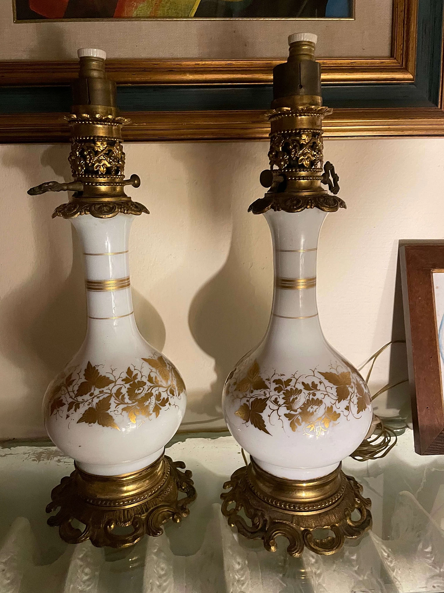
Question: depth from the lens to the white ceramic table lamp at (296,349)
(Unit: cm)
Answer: About 57.1 centimeters

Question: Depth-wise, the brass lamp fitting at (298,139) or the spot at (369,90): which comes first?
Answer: The brass lamp fitting at (298,139)

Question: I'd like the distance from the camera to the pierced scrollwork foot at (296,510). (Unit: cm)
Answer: About 57.9 centimeters

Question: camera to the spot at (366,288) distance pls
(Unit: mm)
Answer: About 711 millimeters

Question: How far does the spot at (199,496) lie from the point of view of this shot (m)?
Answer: About 0.636 meters

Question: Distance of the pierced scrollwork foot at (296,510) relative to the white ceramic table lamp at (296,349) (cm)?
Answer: About 15.8 centimeters

